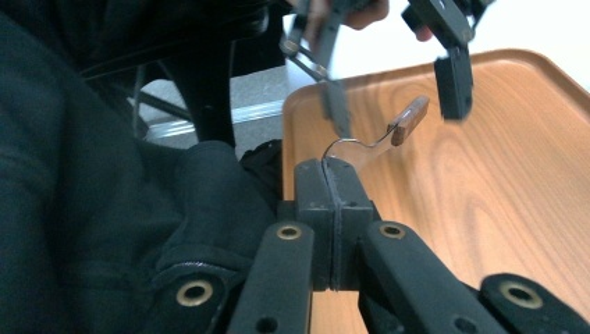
camera-to-pixel column 413, row 206 distance ... 23.2 centimetres
camera-to-pixel column 206, row 191 distance ... 23.9 centimetres
camera-to-pixel column 383, row 66 distance ... 36.0 centimetres
